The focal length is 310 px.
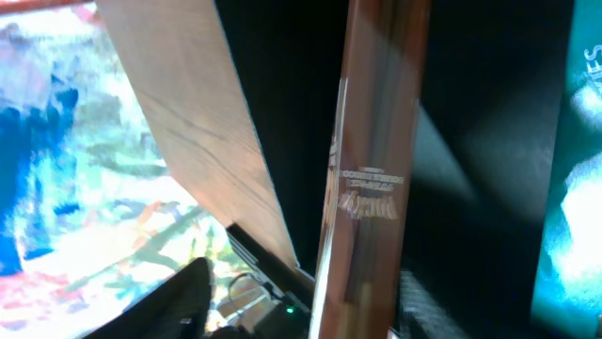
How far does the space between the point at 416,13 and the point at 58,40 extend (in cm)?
100.7

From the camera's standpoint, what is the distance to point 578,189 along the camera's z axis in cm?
9.1

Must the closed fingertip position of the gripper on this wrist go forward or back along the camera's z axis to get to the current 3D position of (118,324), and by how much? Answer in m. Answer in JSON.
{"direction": "back", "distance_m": 0.038}

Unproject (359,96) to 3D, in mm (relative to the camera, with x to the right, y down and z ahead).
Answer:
(18, -21, 89)

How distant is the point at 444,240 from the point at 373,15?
150 mm

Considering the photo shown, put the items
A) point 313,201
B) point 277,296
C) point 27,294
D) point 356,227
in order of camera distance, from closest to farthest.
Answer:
point 356,227 < point 313,201 < point 277,296 < point 27,294

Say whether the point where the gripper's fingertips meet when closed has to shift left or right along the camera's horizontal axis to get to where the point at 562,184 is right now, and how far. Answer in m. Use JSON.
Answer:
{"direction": "right", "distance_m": 0.083}

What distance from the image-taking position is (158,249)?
1274 millimetres

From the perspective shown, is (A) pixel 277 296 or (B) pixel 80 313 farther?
(B) pixel 80 313

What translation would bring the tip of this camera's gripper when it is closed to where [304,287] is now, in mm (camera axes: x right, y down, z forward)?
(9, 138, 346)

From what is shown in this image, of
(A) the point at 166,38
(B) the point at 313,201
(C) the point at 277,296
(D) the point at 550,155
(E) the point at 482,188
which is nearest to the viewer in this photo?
(D) the point at 550,155

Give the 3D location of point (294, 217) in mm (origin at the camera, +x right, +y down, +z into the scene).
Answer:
(-2, 30, 189)

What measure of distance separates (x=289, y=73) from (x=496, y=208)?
12.5cm

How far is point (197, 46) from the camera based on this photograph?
0.341m

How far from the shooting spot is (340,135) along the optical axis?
9.0 centimetres

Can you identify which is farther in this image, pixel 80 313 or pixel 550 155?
pixel 80 313

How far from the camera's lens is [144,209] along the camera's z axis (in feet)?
3.787

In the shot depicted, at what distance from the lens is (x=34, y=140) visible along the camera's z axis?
0.850 meters

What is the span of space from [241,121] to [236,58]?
22.2cm

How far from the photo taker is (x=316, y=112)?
0.172 m

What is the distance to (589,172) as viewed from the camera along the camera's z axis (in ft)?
0.286

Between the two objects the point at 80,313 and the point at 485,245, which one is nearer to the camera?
the point at 485,245

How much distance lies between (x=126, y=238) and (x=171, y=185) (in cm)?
26.6

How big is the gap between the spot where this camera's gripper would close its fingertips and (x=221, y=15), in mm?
100

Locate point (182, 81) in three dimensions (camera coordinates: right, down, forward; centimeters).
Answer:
(-16.3, -12.2, 42.7)

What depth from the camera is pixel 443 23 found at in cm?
13.4

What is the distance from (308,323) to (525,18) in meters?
0.410
